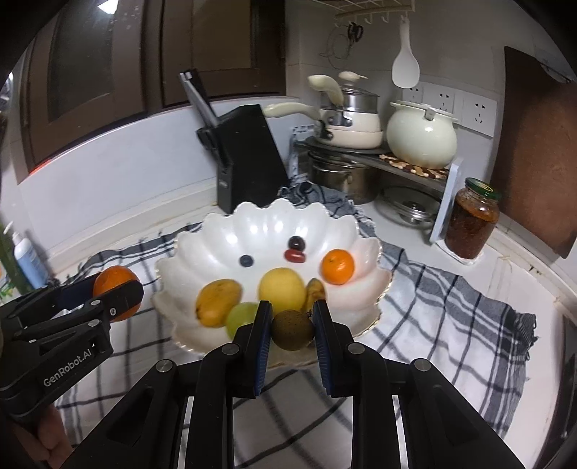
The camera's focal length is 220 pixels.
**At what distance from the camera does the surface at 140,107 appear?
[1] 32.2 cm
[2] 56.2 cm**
1

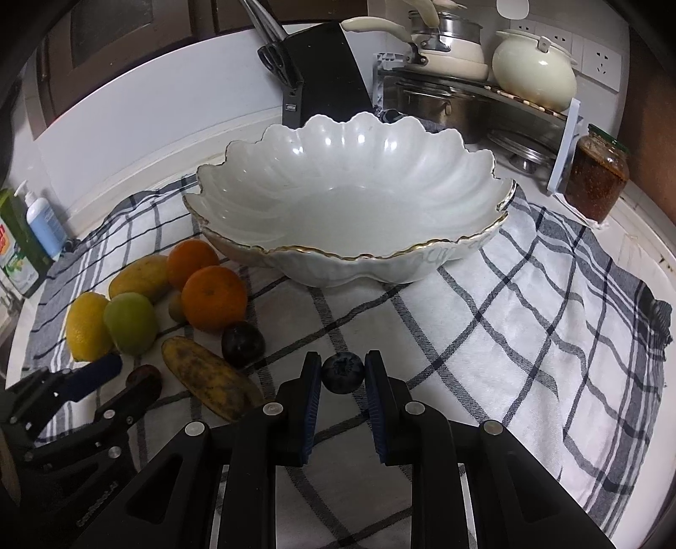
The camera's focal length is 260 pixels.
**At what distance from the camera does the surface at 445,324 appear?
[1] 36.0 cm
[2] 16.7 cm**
2

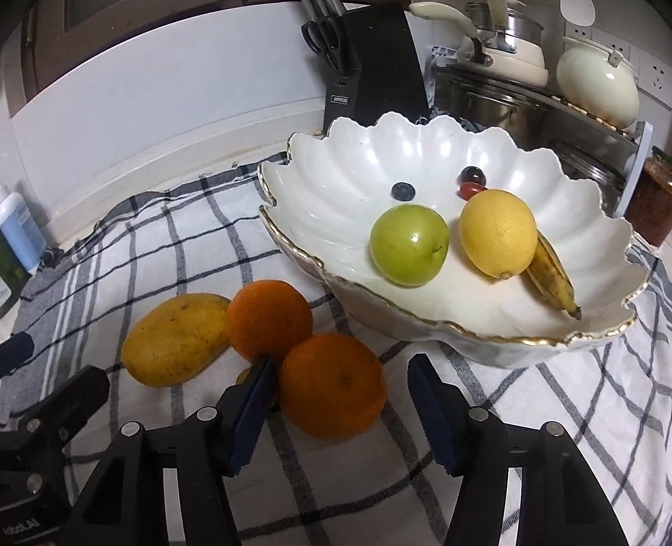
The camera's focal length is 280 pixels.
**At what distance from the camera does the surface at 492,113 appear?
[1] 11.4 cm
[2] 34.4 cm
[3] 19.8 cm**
2

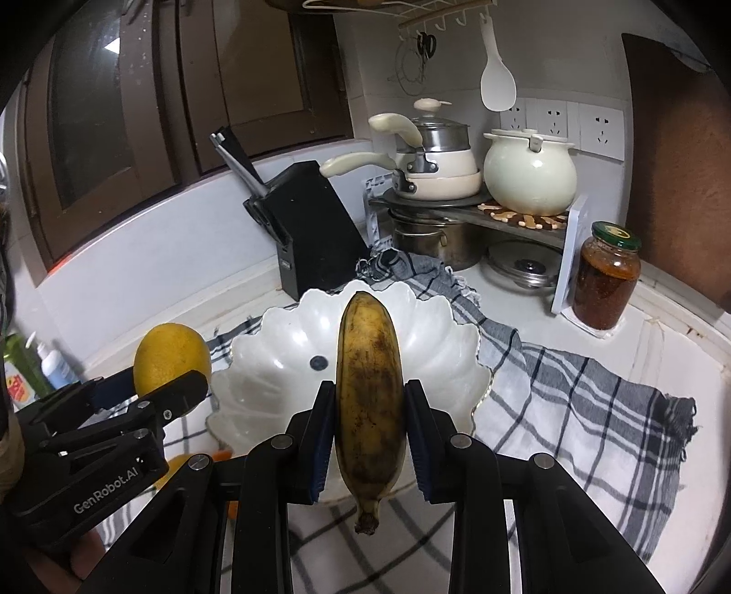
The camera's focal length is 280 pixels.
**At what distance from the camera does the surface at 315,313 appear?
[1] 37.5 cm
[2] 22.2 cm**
1

